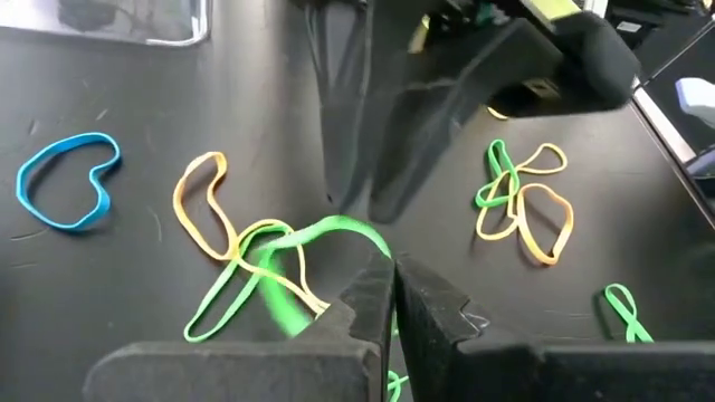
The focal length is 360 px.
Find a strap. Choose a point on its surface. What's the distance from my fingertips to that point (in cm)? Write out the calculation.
Where the fingertips would meet: pixel (394, 267), depth ≈ 11.0 cm
Strap: pixel (87, 139), depth ≈ 21.9 cm
Ahead = object depth − fingertip depth = 21.9 − 11.0 = 10.9 cm
Right of the fingertips ≈ -17.7 cm
Down from the fingertips ≈ -5.9 cm
Distance = √(ahead² + right² + down²) = √(10.9² + (-17.7)² + (-5.9)²) = 21.6 cm
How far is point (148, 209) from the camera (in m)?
0.212
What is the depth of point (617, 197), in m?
0.333
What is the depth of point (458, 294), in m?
0.077
